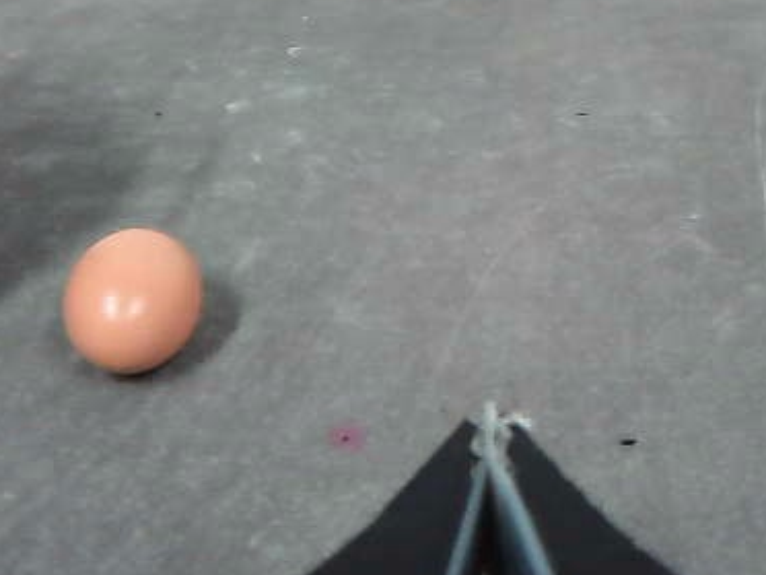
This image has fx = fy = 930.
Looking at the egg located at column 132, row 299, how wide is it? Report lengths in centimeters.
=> 4.5
